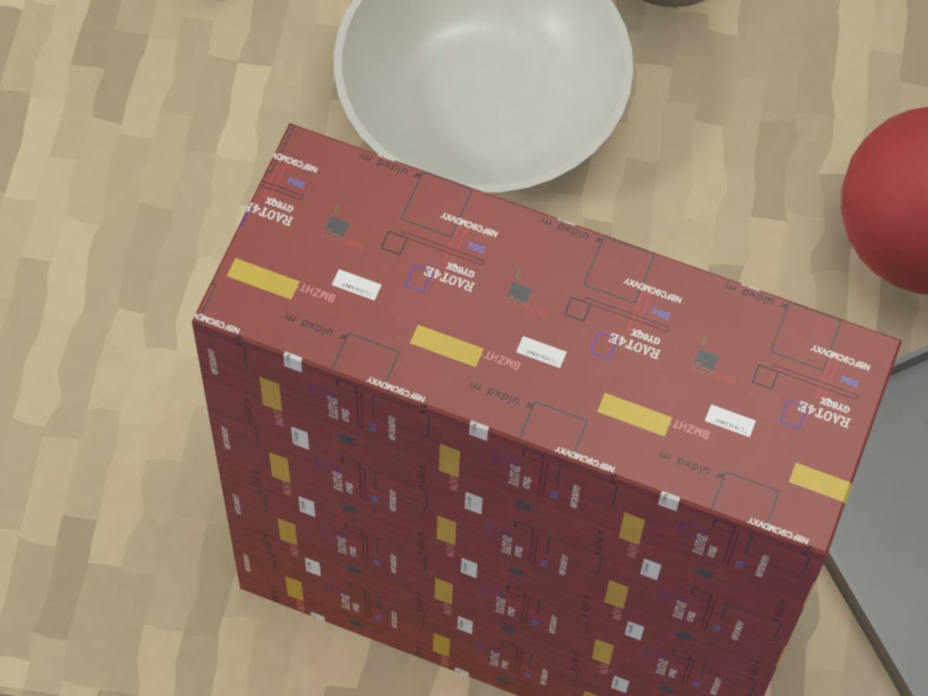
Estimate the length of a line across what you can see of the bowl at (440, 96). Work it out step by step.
Real size ≈ 10.4 cm
Endpoints: (339, 96), (628, 96)
Apparent size = 628 − 339 = 289 px
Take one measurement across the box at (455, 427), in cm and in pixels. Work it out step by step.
Real size ≈ 17.4 cm
Endpoints: (194, 334), (825, 559)
Apparent size = √((825 − 194)² + (559 − 334)²) = 670 px
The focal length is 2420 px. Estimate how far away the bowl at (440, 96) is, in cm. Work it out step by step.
Depth = focal length × real size ÷ apparent size = 2420 × 10.4 ÷ 289 = 87.1 cm
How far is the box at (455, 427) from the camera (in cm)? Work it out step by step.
Depth = focal length × real size ÷ apparent size = 2420 × 17.4 ÷ 670 = 62.8 cm
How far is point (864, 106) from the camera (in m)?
0.905
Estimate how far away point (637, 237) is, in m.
0.879
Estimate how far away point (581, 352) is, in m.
0.629
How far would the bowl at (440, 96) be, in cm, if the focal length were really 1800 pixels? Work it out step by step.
Depth = focal length × real size ÷ apparent size = 1800 × 10.4 ÷ 289 = 64.8 cm
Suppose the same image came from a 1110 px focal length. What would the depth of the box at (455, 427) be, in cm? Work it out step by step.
Depth = focal length × real size ÷ apparent size = 1110 × 17.4 ÷ 670 = 28.8 cm
